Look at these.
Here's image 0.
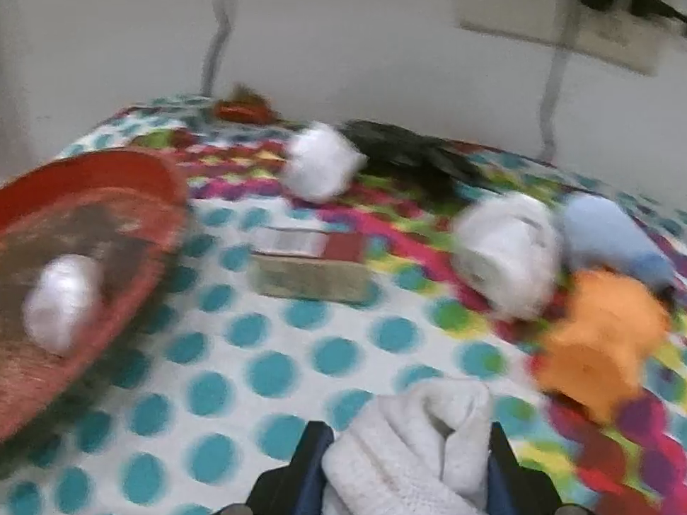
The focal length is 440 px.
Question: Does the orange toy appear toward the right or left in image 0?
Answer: right

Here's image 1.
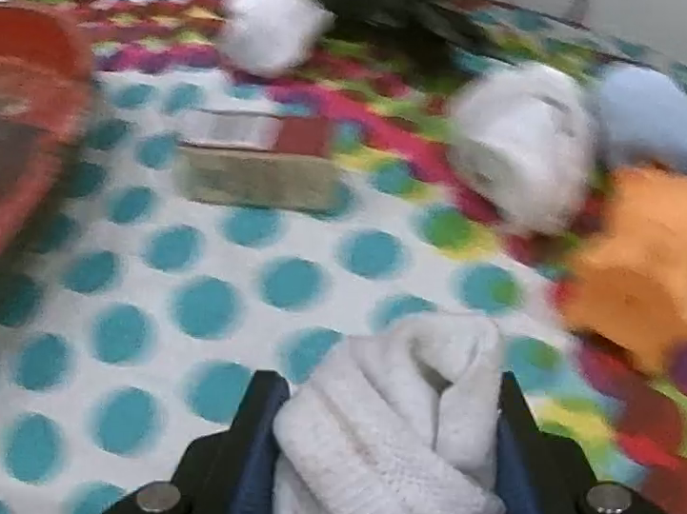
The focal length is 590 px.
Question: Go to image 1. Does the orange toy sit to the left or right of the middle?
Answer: right

